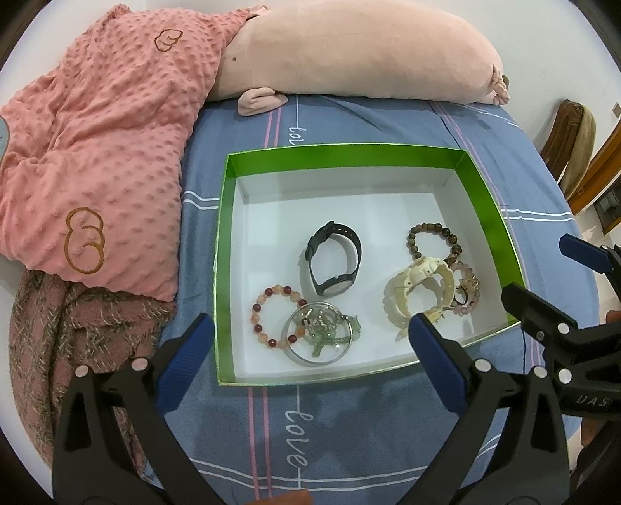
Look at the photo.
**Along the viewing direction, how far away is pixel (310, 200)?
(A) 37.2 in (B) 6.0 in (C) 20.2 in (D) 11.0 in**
(D) 11.0 in

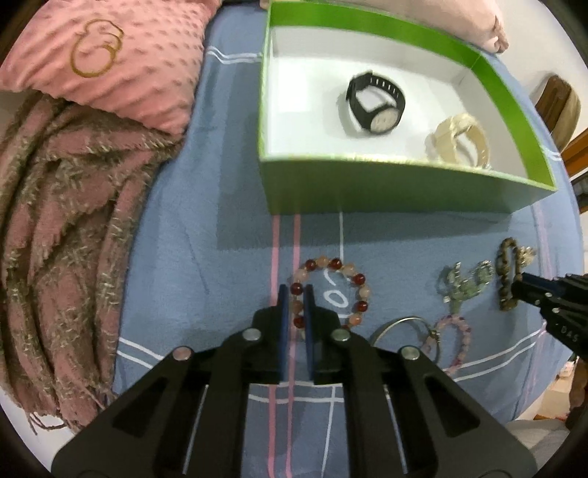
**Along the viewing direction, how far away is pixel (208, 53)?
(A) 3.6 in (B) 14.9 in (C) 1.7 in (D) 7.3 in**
(D) 7.3 in

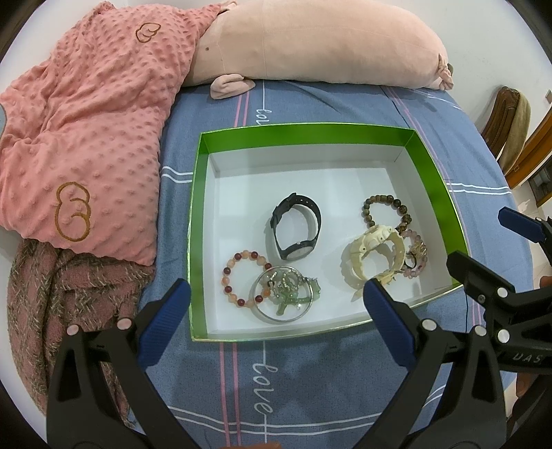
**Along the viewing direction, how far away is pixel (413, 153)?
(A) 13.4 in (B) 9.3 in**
(B) 9.3 in

